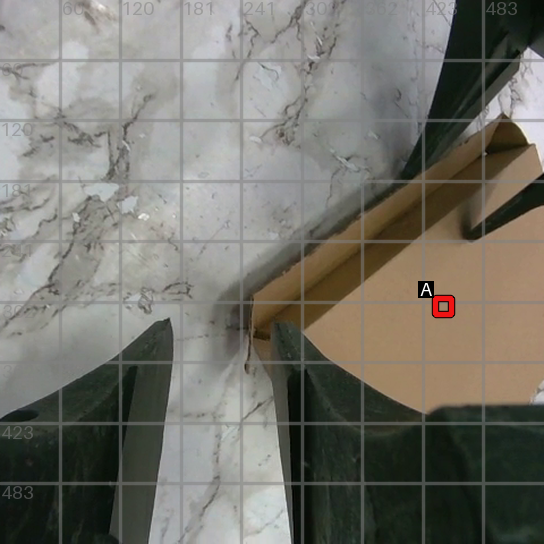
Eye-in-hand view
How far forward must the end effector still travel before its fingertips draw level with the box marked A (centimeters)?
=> 4.5 centimetres along the approach axis.
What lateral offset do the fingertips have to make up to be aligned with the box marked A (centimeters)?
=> 10.8 centimetres right to line up with the box marked A.
